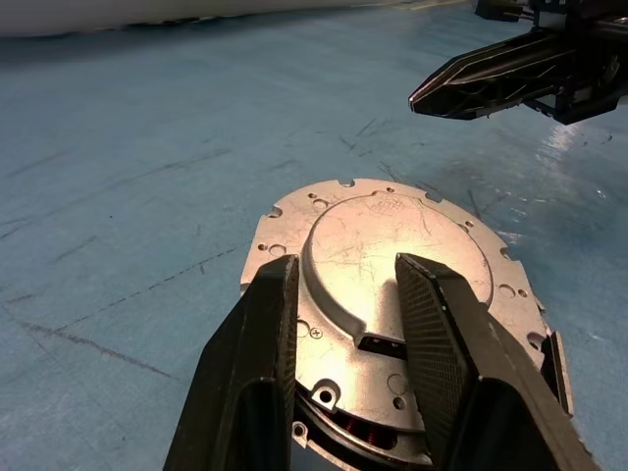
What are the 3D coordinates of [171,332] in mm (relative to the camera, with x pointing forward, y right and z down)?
(138, -52, 33)

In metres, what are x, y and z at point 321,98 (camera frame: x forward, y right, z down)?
(0.318, 0.006, -0.119)

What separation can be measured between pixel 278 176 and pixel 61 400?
5.84 inches

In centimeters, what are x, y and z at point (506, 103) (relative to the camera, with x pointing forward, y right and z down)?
(17.3, 8.8, -6.3)

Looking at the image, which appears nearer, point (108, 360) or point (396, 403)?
point (396, 403)

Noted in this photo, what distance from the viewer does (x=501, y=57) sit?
0.17 m

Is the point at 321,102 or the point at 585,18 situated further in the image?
the point at 321,102

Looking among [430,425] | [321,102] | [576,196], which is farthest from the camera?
[321,102]

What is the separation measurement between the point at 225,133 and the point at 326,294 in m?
0.19

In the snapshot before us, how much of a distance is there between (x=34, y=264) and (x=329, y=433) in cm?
14.3

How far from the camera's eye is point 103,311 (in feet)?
0.47

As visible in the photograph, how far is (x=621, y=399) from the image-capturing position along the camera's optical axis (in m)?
0.14

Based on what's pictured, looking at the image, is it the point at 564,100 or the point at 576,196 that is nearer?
the point at 564,100

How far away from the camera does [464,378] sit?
0.06m

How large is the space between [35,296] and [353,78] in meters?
0.32

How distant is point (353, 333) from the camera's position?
9.8 centimetres

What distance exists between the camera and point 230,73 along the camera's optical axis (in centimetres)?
34.9

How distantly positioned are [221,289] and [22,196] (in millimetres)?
122

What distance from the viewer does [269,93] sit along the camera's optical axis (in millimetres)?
318

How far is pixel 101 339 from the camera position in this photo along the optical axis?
0.13 m

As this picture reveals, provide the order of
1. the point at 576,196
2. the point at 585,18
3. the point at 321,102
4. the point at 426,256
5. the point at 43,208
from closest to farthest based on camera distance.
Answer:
1. the point at 426,256
2. the point at 585,18
3. the point at 43,208
4. the point at 576,196
5. the point at 321,102

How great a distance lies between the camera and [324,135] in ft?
0.88

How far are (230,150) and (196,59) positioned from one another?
0.19m
